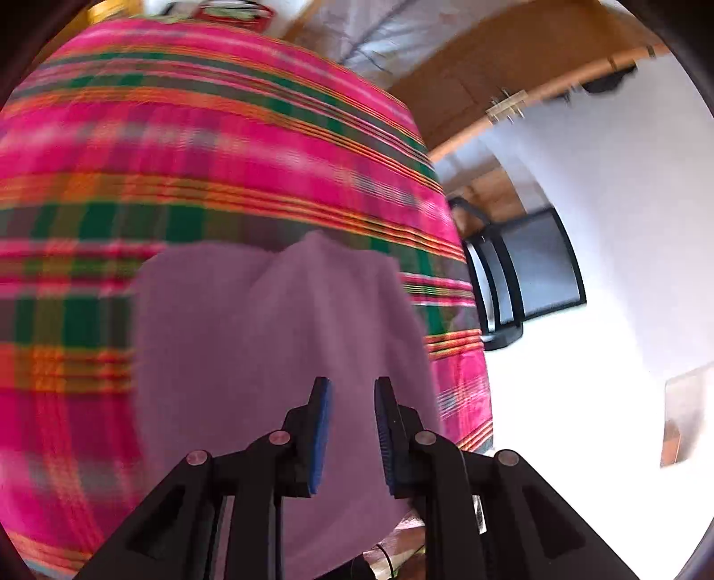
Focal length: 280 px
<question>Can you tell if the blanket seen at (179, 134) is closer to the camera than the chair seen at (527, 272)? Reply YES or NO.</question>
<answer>YES.</answer>
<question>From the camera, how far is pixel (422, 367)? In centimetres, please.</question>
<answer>22.5</answer>
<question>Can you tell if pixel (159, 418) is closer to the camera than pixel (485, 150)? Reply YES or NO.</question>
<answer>YES.</answer>
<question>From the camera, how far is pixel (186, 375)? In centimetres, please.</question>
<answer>12.8</answer>
